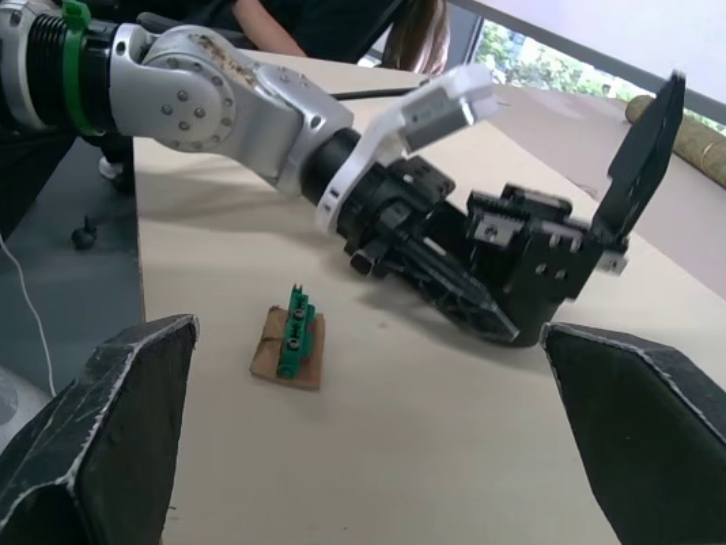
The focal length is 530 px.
**Question:** From this vantage point, how far off is pixel [628, 484] in centimeters?
**Answer:** Roughly 7.9 cm.

**Question:** Is pixel [196, 305] more than 10 cm from where the picture was taken? Yes or no?
**Answer:** Yes.

**Question:** How far away from the viewer does pixel [286, 286] sit in centimeters?
**Answer:** Roughly 27.9 cm.

**Question:** Give me the difference in range between pixel [694, 137] and pixel [706, 537], the first being farther. Use centimeters.
**Answer:** Roughly 52.2 cm.

